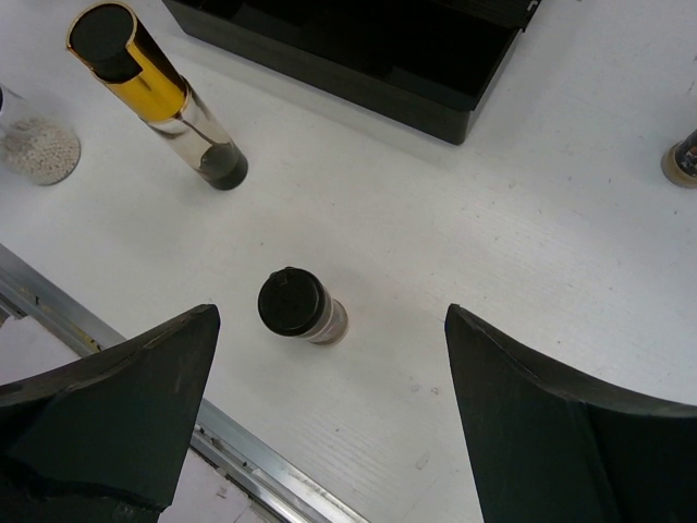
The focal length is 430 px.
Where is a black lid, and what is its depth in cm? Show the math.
Location: (291, 296)
Opposite edges: (276, 332), (306, 271)
Apparent span = sqrt((306 - 276)^2 + (332 - 271)^2) = 68 px
Actual span ≈ 4.0 cm
Depth = focal length * actual span / apparent span = 430 * 4.0 / 68 = 25.3 cm
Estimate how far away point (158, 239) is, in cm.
39.3
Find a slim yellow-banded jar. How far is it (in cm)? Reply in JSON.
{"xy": [110, 40], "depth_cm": 23.5}
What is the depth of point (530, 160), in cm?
35.9
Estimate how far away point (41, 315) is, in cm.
39.8
